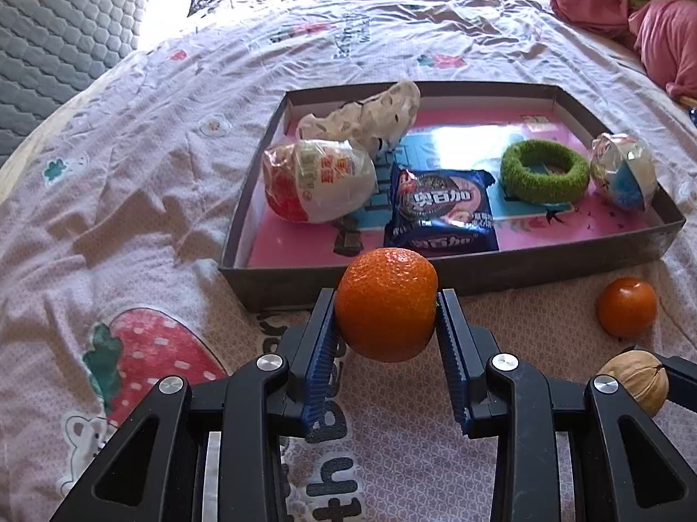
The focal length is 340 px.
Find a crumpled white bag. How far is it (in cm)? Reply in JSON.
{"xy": [370, 112], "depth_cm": 23.6}
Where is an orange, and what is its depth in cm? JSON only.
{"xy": [385, 304], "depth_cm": 10.1}
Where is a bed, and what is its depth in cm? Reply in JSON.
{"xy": [178, 142], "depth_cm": 27.4}
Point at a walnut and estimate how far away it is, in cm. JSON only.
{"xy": [632, 381], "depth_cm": 9.4}
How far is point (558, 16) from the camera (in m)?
0.794
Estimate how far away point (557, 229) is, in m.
0.213
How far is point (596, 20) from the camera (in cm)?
70.6
